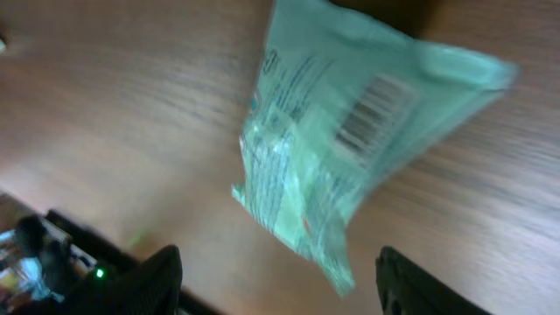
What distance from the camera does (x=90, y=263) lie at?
0.467 metres

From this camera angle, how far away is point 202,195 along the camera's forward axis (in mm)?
241

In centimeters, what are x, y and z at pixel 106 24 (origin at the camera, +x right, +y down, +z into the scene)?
(-11.1, -8.5, 18.2)

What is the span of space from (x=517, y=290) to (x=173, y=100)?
22.4cm

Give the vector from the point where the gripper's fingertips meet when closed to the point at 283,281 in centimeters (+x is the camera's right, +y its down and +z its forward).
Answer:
(0.5, 7.8, 16.2)

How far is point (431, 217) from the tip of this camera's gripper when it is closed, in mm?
93

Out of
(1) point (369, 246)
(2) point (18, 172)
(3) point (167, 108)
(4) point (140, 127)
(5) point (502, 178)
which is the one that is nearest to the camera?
(5) point (502, 178)

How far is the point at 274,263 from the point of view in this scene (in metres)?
0.246

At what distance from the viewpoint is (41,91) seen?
281 millimetres

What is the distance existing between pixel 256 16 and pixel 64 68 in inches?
7.91

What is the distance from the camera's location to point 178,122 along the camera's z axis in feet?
0.661

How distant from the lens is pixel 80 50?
0.211 meters

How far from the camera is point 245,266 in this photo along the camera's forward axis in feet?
0.906

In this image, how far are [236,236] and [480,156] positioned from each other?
0.642ft

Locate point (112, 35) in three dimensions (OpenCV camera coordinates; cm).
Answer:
(-10.8, -7.9, 18.4)

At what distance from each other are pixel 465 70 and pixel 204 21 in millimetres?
120

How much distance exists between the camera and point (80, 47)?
20.9 centimetres

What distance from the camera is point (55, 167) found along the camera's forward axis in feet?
1.292

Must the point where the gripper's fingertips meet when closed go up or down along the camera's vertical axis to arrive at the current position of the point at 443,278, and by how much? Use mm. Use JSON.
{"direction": "down", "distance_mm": 36}

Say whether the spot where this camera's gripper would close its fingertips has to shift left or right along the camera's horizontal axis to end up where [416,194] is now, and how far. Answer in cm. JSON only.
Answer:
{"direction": "right", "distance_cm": 6.9}

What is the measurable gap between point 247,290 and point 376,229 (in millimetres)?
196

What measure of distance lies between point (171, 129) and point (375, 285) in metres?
0.184

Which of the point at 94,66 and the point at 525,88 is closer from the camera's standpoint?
the point at 525,88

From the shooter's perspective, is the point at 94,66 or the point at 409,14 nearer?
the point at 409,14

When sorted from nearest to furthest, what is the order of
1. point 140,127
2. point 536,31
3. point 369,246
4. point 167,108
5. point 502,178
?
point 536,31 → point 502,178 → point 369,246 → point 167,108 → point 140,127

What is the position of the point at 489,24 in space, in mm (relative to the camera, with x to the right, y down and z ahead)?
(70, -43, 93)
